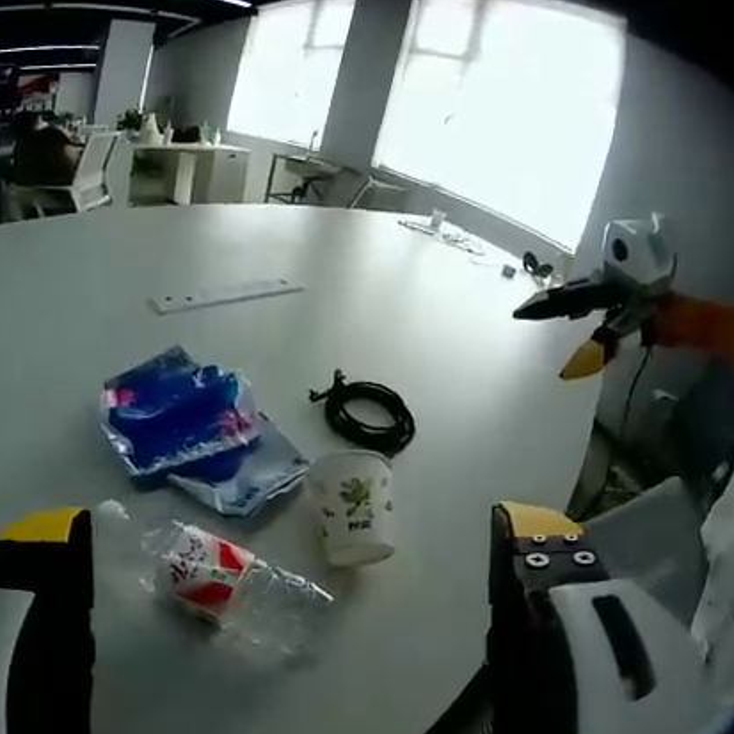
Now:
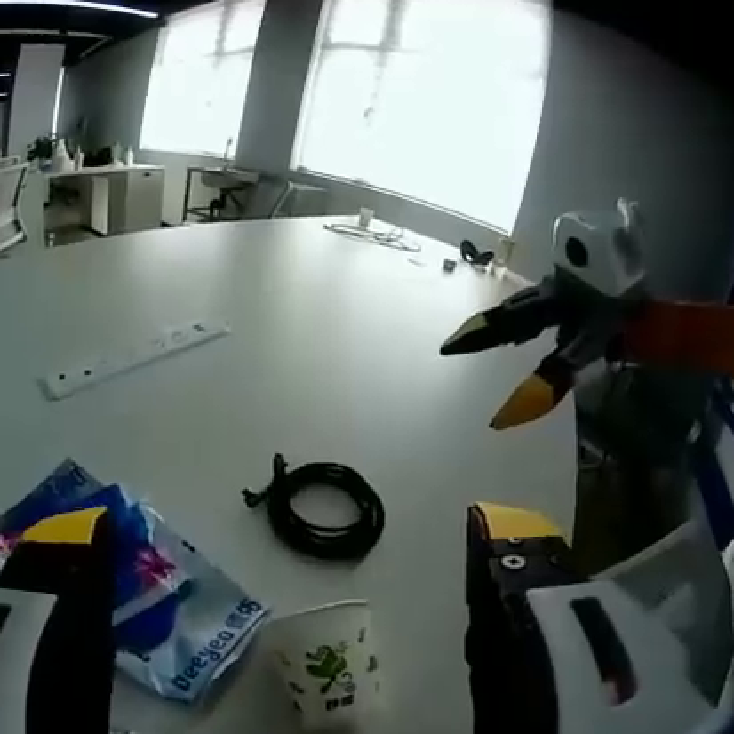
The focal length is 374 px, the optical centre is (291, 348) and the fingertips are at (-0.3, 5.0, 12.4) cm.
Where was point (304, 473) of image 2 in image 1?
[358, 388]
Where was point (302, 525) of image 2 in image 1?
[350, 421]
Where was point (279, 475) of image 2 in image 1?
[338, 383]
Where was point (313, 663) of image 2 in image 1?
[345, 491]
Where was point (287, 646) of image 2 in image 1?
[326, 476]
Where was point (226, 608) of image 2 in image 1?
[283, 462]
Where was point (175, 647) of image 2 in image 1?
[238, 483]
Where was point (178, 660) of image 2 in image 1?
[239, 491]
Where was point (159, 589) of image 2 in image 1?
[234, 438]
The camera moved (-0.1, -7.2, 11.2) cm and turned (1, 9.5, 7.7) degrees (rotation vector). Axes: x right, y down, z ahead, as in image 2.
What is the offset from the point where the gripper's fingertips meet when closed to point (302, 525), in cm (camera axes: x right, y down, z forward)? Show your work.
Same point in image 1: (350, 421)
Lens distortion: too large to triangulate
Estimated depth ≈ 29.6 cm
Right of the camera ≈ 0.9 cm
Down from the camera ≈ 15.2 cm
From the fingertips = (right, down, depth) - fingertips = (0.9, 15.2, 29.6) - (-0.3, 5.0, 12.4) = (1.2, 10.2, 17.2) cm
Between the fingers? no
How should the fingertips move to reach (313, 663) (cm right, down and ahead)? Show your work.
Same point in image 1: (345, 491)
Lens distortion: too large to triangulate
Estimated depth ≈ 15.7 cm
Right of the camera ≈ 1.3 cm
Down from the camera ≈ 18.0 cm
From the fingertips = (right, down, depth) - fingertips = (1.3, 18.0, 15.7) - (-0.3, 5.0, 12.4) = (1.6, 13.0, 3.3) cm
Between the fingers? no
